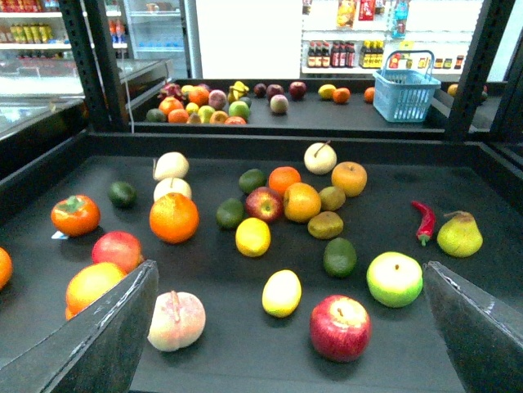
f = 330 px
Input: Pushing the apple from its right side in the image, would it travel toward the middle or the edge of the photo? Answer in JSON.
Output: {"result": "the middle"}
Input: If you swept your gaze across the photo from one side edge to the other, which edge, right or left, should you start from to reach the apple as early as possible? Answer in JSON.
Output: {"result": "right"}
